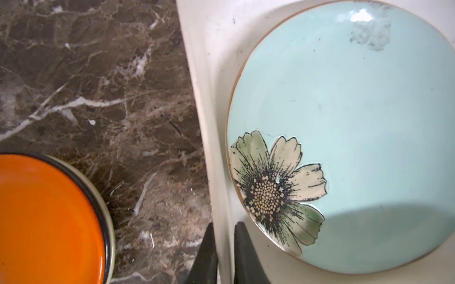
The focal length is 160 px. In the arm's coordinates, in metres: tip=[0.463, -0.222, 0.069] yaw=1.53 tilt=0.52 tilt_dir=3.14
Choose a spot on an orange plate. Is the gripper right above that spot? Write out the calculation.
Orange plate: pixel (51, 236)
Going straight down, the gripper lands at: (224, 234)
Gap right in the picture ≈ -0.148 m
Gap up in the picture ≈ -0.022 m
Picture right, in the arm's axes = (cos(yaw), sin(yaw)) = (cos(1.53), sin(1.53)) = (0.041, 0.999)
Picture up, in the arm's axes = (-sin(yaw), cos(yaw)) = (-0.999, 0.041)
Move = gap right * picture right + gap up * picture up = -0.148 * (0.041, 0.999) + (-0.022) * (-0.999, 0.041) = (0.016, -0.149) m
New position = tip + move = (0.463, -0.222) + (0.016, -0.149) = (0.479, -0.371) m
Length of the move = sqrt(0.016^2 + (-0.149)^2) = 0.150 m
Lined up (within 0.02 m)? 0.150 >= 0.02, so no
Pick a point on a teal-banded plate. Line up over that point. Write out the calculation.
Teal-banded plate: pixel (340, 134)
Going straight down, the gripper lands at: (224, 234)
Gap right in the picture ≈ 0.095 m
Gap up in the picture ≈ 0.058 m
Picture right, in the arm's axes = (cos(yaw), sin(yaw)) = (cos(1.53), sin(1.53)) = (0.041, 0.999)
Picture up, in the arm's axes = (-sin(yaw), cos(yaw)) = (-0.999, 0.041)
Move = gap right * picture right + gap up * picture up = 0.095 * (0.041, 0.999) + 0.058 * (-0.999, 0.041) = (-0.054, 0.097) m
New position = tip + move = (0.463, -0.222) + (-0.054, 0.097) = (0.409, -0.125) m
Length of the move = sqrt((-0.054)^2 + 0.097^2) = 0.111 m
Lined up already (within 0.02 m)? 0.111 >= 0.02, so no
